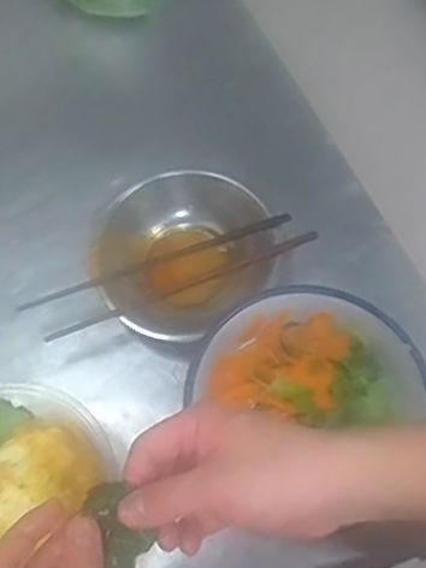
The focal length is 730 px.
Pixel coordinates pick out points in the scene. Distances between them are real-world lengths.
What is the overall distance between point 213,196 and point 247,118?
13.3 centimetres

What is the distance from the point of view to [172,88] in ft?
2.624

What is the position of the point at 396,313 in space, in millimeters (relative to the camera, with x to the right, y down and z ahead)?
(169, 26, 682)

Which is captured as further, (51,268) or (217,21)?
(217,21)

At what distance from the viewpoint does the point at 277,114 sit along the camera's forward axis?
28.97 inches

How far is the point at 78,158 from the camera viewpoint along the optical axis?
2.502 feet

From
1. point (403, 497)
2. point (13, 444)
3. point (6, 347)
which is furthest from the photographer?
point (6, 347)

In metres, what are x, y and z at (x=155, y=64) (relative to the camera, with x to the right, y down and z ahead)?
(-0.065, -0.247, 0.809)

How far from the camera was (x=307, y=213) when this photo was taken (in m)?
0.695

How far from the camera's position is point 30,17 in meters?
0.817

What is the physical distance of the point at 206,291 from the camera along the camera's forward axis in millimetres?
661

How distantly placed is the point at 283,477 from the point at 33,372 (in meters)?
0.331

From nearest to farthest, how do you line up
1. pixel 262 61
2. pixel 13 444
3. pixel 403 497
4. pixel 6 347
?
pixel 403 497
pixel 13 444
pixel 6 347
pixel 262 61

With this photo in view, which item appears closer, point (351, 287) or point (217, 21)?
point (351, 287)

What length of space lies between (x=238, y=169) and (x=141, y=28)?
225mm

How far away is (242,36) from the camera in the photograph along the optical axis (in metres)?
0.806

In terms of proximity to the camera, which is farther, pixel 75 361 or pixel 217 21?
pixel 217 21

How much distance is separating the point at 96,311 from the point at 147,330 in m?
0.052

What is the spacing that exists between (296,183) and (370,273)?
0.110 meters

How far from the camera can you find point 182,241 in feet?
2.189

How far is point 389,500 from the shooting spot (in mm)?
378

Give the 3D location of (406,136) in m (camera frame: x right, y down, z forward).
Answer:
(0.463, -0.357, 1.765)

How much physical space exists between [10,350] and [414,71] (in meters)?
1.389
